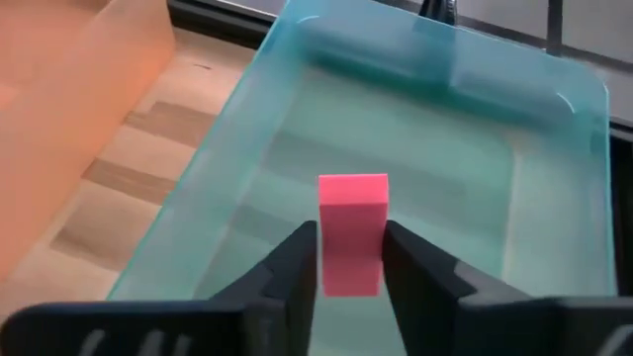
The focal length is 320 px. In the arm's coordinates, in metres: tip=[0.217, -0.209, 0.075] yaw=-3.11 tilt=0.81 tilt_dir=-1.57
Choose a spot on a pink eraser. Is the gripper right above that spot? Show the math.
Pink eraser: pixel (352, 232)
Where the gripper would land: (353, 233)
Offset right in the image ~ -0.002 m
Offset up in the image ~ -0.003 m
Image right, in the arm's axes = (cos(yaw), sin(yaw)) = (cos(-3.11), sin(-3.11)) = (-1.000, -0.032)
Image up, in the arm's axes = (-sin(yaw), cos(yaw)) = (0.032, -1.000)
Move = offset right * image right + offset up * image up = -0.002 * (-1.000, -0.032) + (-0.003) * (0.032, -1.000) = (0.002, 0.003) m
New position = tip + move = (0.217, -0.209) + (0.002, 0.003) = (0.219, -0.206) m
Length of the move = sqrt(0.002**2 + 0.003**2) = 0.004 m
Lined up (within 0.02 m)? 0.004 < 0.02, so yes
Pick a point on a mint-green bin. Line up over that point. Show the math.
Mint-green bin: pixel (554, 198)
Where the gripper would land: (353, 233)
Offset right in the image ~ 0.140 m
Offset up in the image ~ 0.048 m
Image right, in the arm's axes = (cos(yaw), sin(yaw)) = (cos(-3.11), sin(-3.11)) = (-1.000, -0.032)
Image up, in the arm's axes = (-sin(yaw), cos(yaw)) = (0.032, -1.000)
Move = offset right * image right + offset up * image up = 0.140 * (-1.000, -0.032) + 0.048 * (0.032, -1.000) = (-0.138, -0.052) m
New position = tip + move = (0.217, -0.209) + (-0.138, -0.052) = (0.079, -0.261) m
Length of the move = sqrt((-0.138)**2 + (-0.052)**2) = 0.147 m
Lined up before moving (within 0.02 m)? 0.147 >= 0.02, so no
